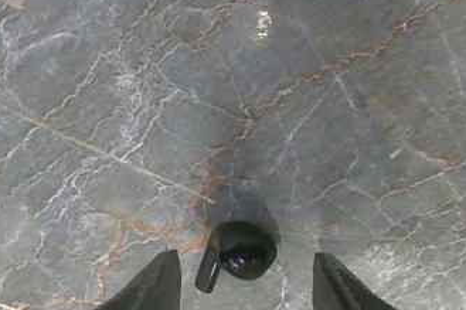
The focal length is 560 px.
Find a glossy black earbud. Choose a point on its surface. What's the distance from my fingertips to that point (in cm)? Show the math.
Where the fingertips would meet: at (246, 264), depth ≈ 14.9 cm
Glossy black earbud: at (242, 248), depth ≈ 15.0 cm
Ahead = object depth − fingertip depth = 15.0 − 14.9 = 0.1 cm
Right of the fingertips ≈ -0.1 cm
Down from the fingertips ≈ -0.4 cm
Total distance = √(ahead² + right² + down²) = √(0.1² + (-0.1)² + (-0.4)²) = 0.4 cm
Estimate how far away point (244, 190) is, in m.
0.15
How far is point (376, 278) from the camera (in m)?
0.16
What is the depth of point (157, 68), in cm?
14.3
